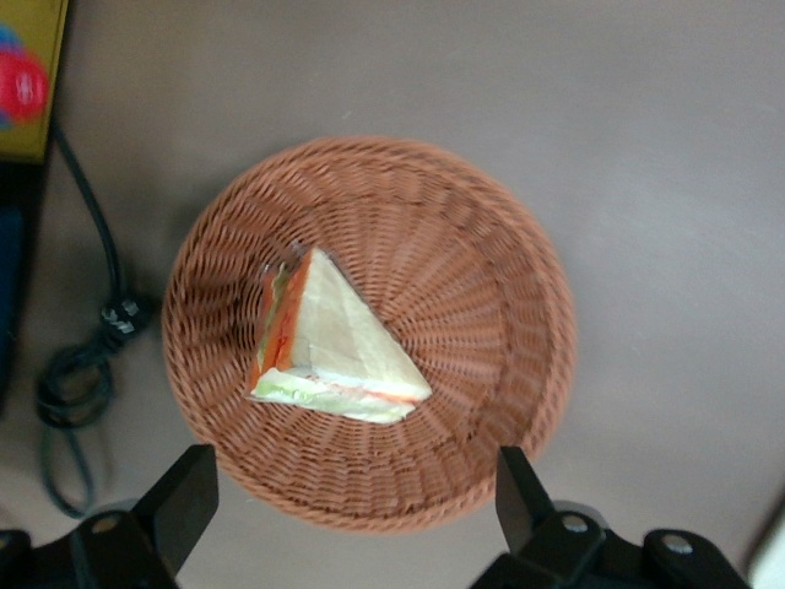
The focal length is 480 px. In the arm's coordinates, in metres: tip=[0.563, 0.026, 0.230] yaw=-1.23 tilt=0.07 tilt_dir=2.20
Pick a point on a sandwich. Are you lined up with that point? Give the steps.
Sandwich: pixel (333, 347)
Going straight down, the gripper lands at: (396, 318)
Gap right in the picture ≈ -0.034 m
Gap up in the picture ≈ -0.001 m
Picture right, in the arm's axes = (cos(yaw), sin(yaw)) = (cos(-1.23), sin(-1.23)) = (0.334, -0.942)
Picture up, in the arm's axes = (-sin(yaw), cos(yaw)) = (0.942, 0.334)
Move = gap right × picture right + gap up × picture up = -0.034 × (0.334, -0.942) + (-0.001) × (0.942, 0.334) = (-0.012, 0.032) m
Goal = tip + move = (0.563, 0.026) + (-0.012, 0.032) = (0.551, 0.058) m
Distance to move = √((-0.012)² + 0.032²) = 0.034 m
Lined up (within 0.02 m)? 0.034 ≥ 0.02, so no
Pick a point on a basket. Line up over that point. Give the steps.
Basket: pixel (478, 246)
Going straight down, the gripper lands at: (396, 318)
Gap right in the picture ≈ 0.062 m
Gap up in the picture ≈ 0.055 m
Picture right, in the arm's axes = (cos(yaw), sin(yaw)) = (cos(-1.23), sin(-1.23)) = (0.334, -0.942)
Picture up, in the arm's axes = (-sin(yaw), cos(yaw)) = (0.942, 0.334)
Move = gap right × picture right + gap up × picture up = 0.062 × (0.334, -0.942) + 0.055 × (0.942, 0.334) = (0.073, -0.040) m
Goal = tip + move = (0.563, 0.026) + (0.073, -0.040) = (0.636, -0.014) m
Distance to move = √(0.073² + (-0.040)²) = 0.083 m
Lined up before moving (within 0.02 m)? 0.083 ≥ 0.02, so no
